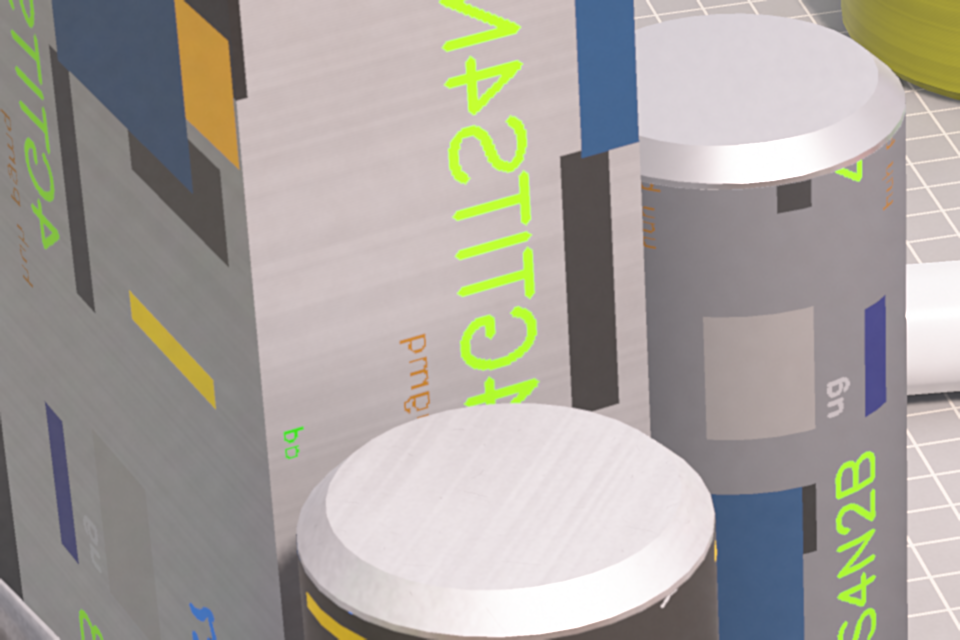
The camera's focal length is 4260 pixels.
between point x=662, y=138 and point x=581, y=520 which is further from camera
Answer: It would be point x=662, y=138.
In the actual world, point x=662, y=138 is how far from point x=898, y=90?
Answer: Somewhere around 40 mm.
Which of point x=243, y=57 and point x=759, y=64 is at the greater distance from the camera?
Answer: Point x=759, y=64 is more distant.
